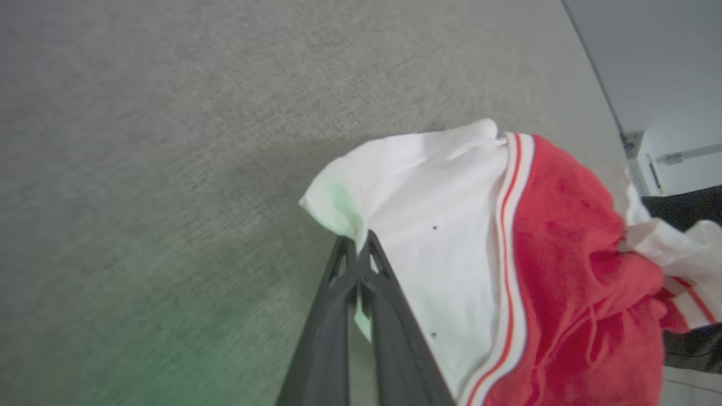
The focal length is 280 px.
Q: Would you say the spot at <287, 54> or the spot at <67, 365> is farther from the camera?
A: The spot at <287, 54>.
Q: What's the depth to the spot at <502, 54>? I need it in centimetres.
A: Its depth is about 25.1 cm.
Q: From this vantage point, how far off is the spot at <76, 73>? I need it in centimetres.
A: It's 9.3 cm away.
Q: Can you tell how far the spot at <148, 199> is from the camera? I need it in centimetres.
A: Around 9.8 cm.
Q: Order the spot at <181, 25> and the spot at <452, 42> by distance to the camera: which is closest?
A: The spot at <181, 25> is closer.
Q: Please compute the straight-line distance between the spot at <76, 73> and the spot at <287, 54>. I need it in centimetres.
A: Roughly 8.2 cm in a straight line.
